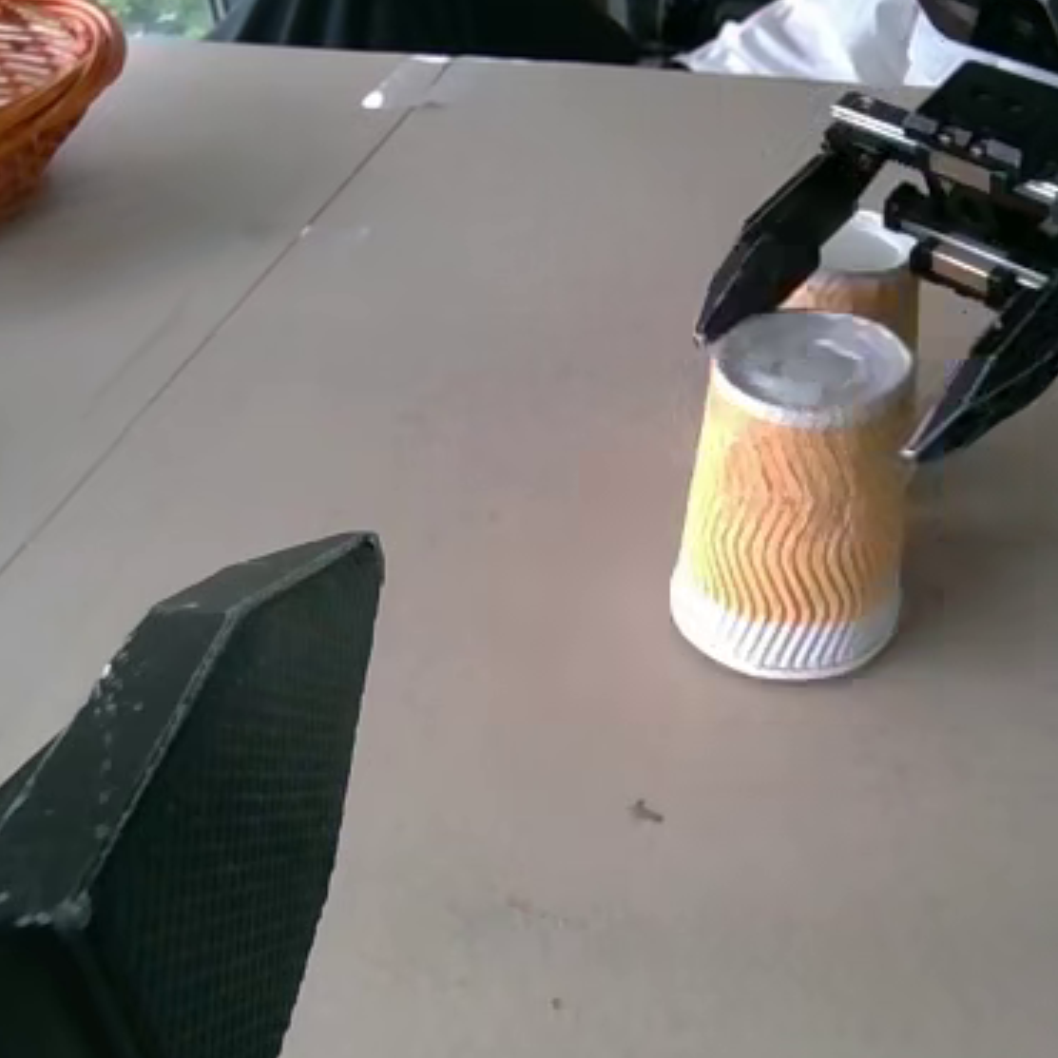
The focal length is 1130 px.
Operator: Width of the cup at [788, 594] greater than 1.8 inches?
Robot: Yes
Operator: Actual length of the cup at [788, 594], please.
Robot: 4.0 inches
